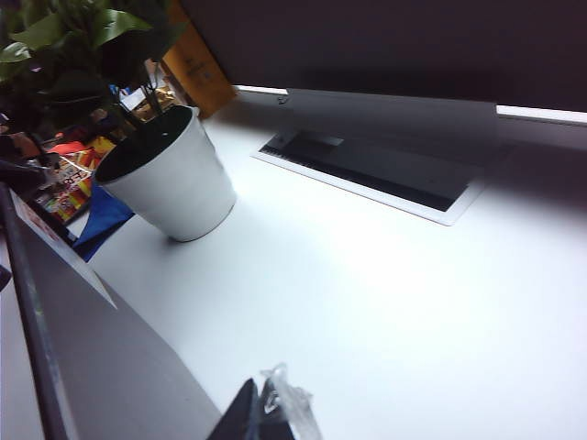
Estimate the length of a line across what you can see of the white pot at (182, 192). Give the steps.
Actual size ~ 12.9 cm
Opposite edges: (133, 210), (215, 153)
Size in pixels = sqrt((215 - 133)**2 + (210 - 153)**2) = 100 px
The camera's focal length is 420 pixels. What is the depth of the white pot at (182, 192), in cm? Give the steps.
Depth = focal length * actual size / size in pixels = 420 * 12.9 / 100 = 54.2 cm
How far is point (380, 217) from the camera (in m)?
0.447
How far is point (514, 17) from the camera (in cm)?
36.7
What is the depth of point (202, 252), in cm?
55.8
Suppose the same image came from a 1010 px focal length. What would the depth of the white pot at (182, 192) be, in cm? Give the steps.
Depth = focal length * actual size / size in pixels = 1010 * 12.9 / 100 = 130.3 cm
